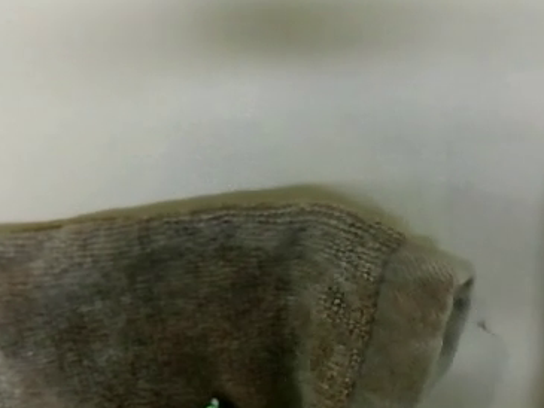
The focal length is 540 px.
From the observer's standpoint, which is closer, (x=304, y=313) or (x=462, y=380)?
(x=304, y=313)

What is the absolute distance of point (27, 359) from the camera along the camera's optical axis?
0.145m

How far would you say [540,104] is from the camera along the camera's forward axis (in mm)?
134

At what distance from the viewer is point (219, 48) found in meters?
0.133

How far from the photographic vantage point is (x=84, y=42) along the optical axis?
0.133m

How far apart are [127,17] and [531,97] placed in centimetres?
10.8

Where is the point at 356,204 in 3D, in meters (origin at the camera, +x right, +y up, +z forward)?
(0.022, 0.000, 0.139)

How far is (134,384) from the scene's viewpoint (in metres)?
0.138

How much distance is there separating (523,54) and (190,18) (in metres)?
0.087

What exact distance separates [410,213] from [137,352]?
0.081 meters

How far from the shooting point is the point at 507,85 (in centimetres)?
13.3

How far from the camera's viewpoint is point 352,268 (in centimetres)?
12.1

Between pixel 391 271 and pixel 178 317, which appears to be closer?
pixel 391 271

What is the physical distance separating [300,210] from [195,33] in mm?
52

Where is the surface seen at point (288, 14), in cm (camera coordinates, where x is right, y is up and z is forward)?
(0.4, 4.8, 13.2)

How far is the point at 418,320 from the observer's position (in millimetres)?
115

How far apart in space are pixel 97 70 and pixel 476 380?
138mm

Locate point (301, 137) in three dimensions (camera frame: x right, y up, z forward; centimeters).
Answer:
(0.7, 1.7, 13.7)

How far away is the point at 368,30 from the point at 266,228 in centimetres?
5.7

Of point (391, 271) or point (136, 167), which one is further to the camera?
point (136, 167)

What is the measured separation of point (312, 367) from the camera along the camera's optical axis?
0.126 meters
